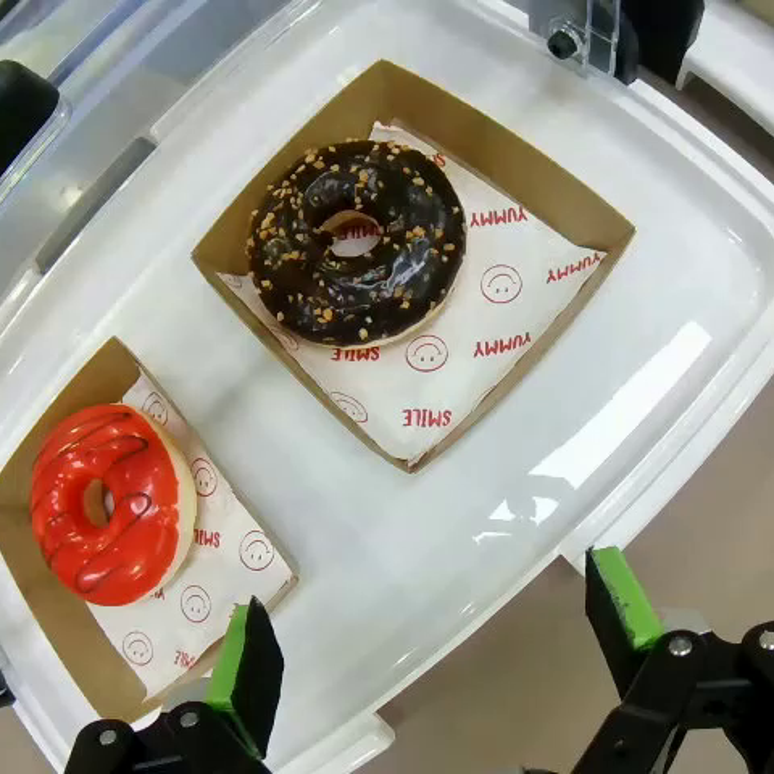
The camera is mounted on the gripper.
Prompt: Determine whether the chocolate donut at column 332, row 299 is narrower than 4 centimetres.
Response: No.

Prompt: Report the point-to-point distance between the red donut at column 112, row 563 and the chocolate donut at column 332, row 299. (Unit: centimeters)
Response: 15.1 centimetres.

Prompt: Quick one: depth of the paper at column 408, row 391? (Unit: centimeters)
Response: 24.7 centimetres.

